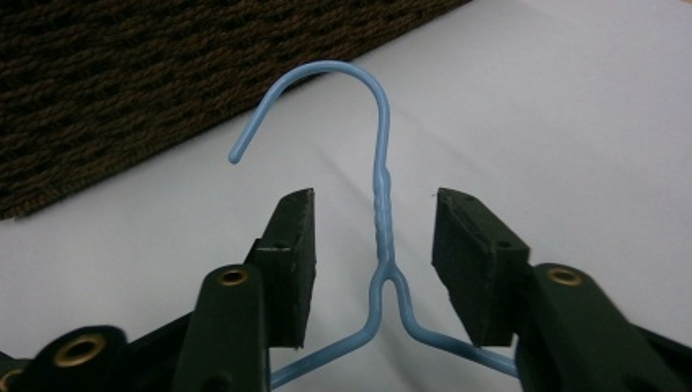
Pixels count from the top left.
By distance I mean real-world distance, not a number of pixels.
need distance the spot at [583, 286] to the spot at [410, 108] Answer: 165mm
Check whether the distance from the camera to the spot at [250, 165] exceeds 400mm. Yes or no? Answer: no
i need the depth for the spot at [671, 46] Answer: 215mm
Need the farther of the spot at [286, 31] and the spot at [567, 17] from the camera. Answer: the spot at [567, 17]
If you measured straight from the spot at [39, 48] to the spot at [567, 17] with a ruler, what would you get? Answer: 310mm
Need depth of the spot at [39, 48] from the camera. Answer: 154mm
